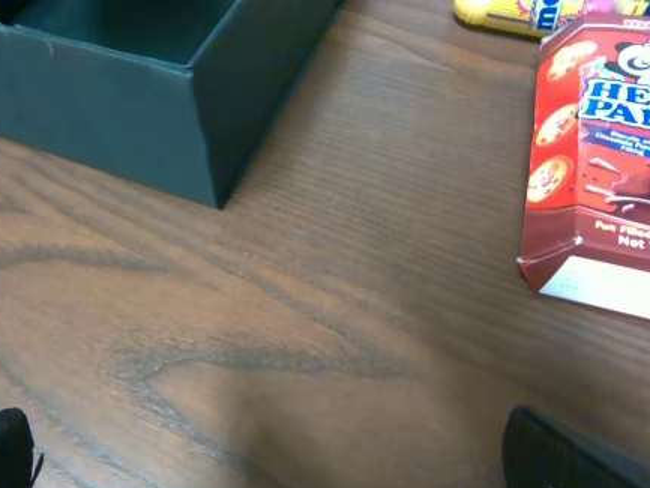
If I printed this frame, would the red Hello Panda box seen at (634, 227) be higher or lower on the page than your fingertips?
Higher
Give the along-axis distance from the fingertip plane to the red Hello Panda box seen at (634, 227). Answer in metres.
0.091
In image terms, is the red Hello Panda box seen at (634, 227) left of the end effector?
No
